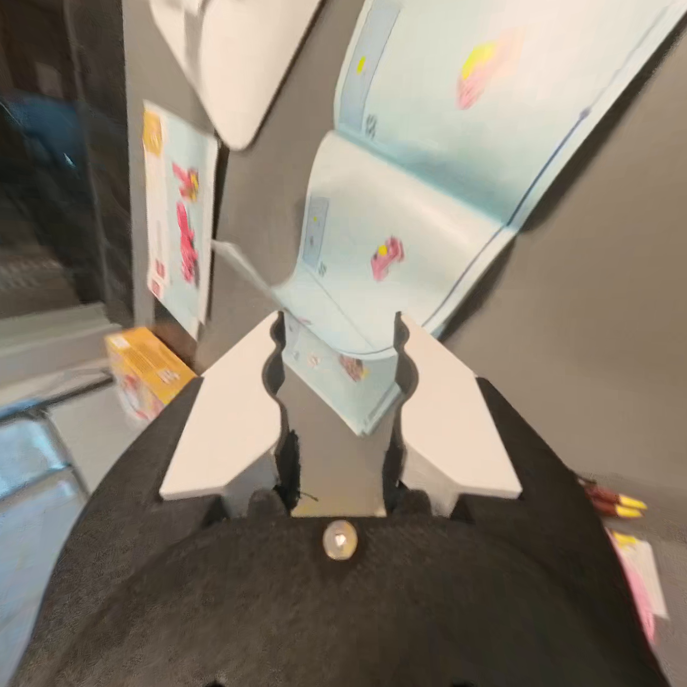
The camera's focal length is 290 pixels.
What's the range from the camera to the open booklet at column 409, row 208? Approximately 152 mm.
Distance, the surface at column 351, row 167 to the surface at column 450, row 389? Approximately 143 mm.
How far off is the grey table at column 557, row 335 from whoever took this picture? Approximately 147 mm.
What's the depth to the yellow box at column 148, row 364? Approximately 419 mm.
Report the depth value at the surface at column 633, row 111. Approximately 109 mm.
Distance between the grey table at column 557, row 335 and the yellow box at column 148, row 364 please Approximately 479 mm.
